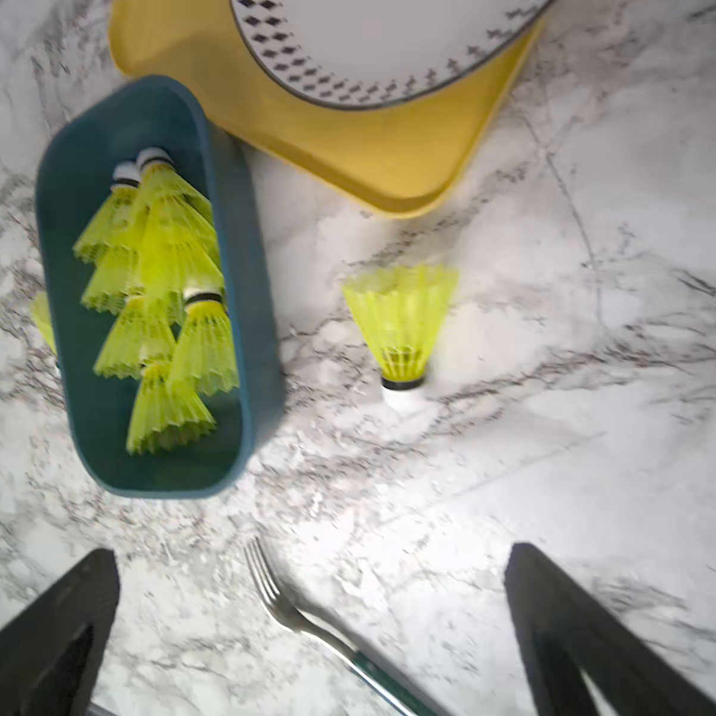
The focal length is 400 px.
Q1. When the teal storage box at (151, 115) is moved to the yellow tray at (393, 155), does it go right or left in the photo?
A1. Right

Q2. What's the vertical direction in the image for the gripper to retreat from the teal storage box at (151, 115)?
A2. Down

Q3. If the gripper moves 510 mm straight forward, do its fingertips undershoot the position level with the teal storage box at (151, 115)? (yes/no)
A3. No

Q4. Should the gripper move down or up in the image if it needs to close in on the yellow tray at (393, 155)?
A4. Up

